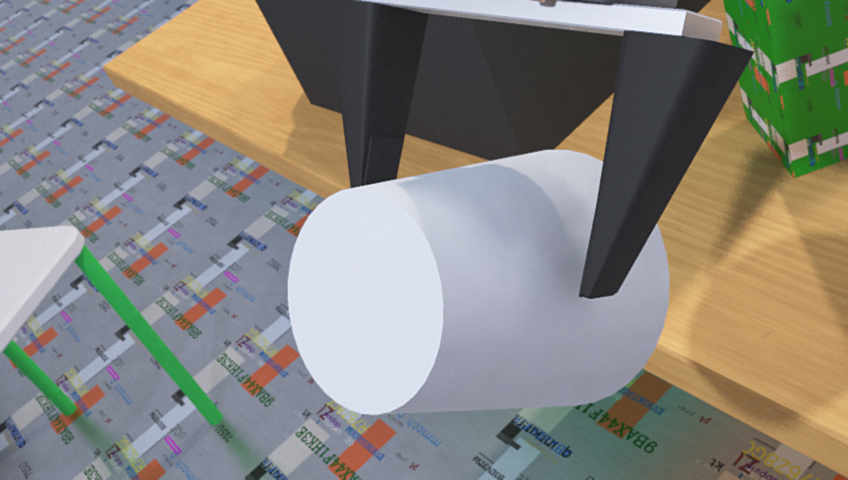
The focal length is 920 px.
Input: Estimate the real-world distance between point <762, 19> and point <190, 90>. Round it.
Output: Roughly 24in.
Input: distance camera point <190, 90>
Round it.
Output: About 35in from the camera.
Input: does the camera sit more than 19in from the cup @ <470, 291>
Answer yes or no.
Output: No.
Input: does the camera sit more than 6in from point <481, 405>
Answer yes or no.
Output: Yes.
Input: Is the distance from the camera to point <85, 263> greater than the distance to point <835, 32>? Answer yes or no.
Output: Yes.
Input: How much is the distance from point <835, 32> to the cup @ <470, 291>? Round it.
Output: Straight line: 13in.
